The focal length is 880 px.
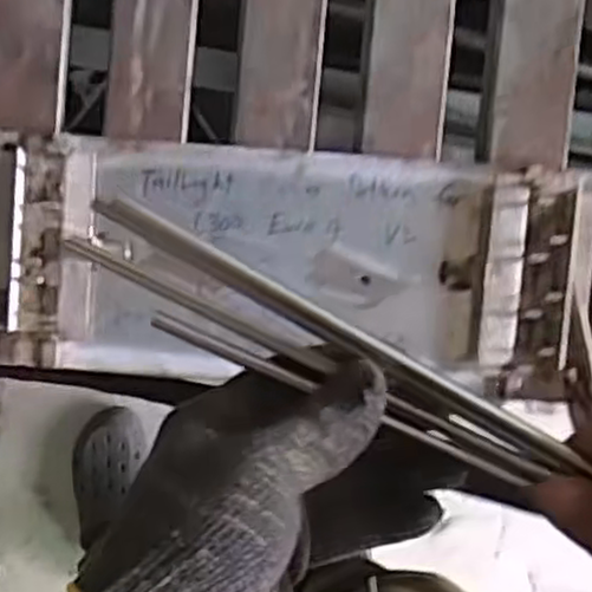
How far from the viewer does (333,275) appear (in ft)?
1.77

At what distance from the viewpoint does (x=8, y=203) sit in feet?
1.66

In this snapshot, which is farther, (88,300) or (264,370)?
(88,300)

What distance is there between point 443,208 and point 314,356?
0.643 ft

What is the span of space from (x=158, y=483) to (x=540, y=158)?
0.34m

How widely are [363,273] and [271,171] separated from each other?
0.267ft

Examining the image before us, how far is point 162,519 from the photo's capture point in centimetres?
32.2

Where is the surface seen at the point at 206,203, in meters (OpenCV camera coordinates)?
(-0.054, -0.054, 0.534)

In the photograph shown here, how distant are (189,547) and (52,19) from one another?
35.1 cm

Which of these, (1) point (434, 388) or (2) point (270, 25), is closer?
(1) point (434, 388)

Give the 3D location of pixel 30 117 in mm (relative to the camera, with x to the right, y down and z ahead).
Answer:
(-158, -105, 528)

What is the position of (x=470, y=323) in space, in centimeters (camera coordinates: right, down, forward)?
(10.4, 1.8, 54.6)

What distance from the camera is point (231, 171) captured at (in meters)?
0.54

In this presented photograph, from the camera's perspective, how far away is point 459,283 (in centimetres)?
54.5

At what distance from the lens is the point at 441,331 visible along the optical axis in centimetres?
54.6

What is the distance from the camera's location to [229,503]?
322 mm

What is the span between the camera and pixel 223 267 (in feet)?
1.22

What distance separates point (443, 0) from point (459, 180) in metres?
0.10

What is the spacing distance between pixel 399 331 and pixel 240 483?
0.24 meters

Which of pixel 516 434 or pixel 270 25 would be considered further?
pixel 270 25

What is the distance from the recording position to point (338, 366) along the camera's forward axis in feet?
1.25
